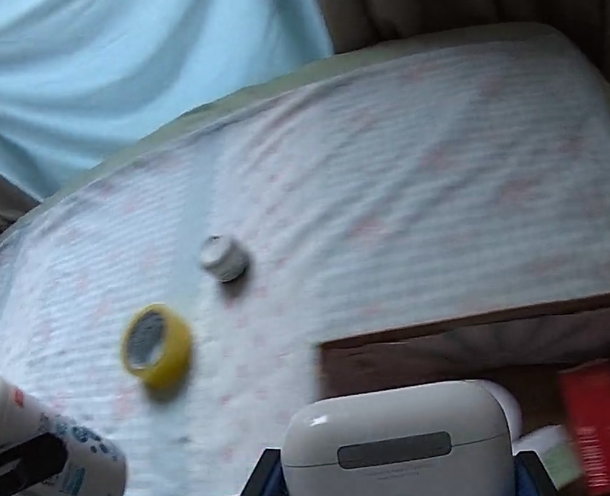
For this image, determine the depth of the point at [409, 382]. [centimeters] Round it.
~35 cm
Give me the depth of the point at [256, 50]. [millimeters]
~954 mm
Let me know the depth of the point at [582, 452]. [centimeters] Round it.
~24 cm
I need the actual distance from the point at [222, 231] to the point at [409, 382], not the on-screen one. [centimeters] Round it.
~33 cm
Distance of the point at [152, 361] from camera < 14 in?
No
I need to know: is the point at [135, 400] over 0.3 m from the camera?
Yes
